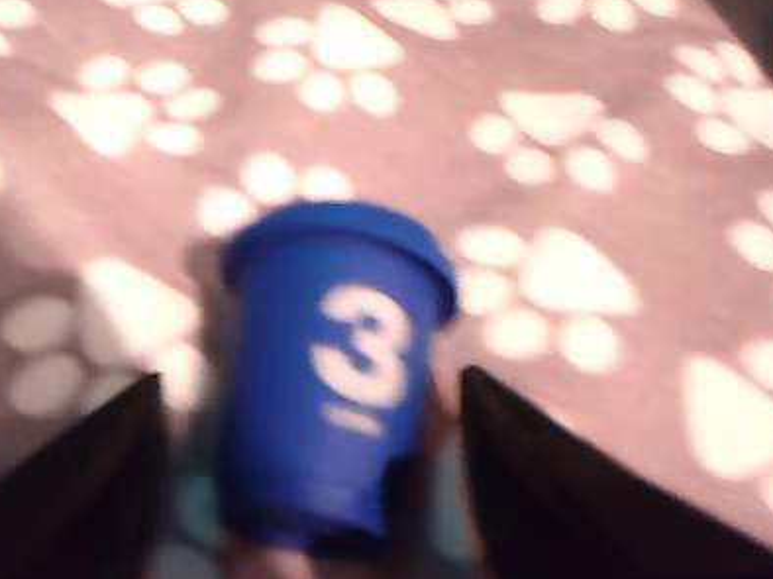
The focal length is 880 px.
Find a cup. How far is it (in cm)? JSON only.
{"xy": [342, 283], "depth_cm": 11.9}
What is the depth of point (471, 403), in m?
0.117
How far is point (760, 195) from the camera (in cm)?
17.5
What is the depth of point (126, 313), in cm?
14.7
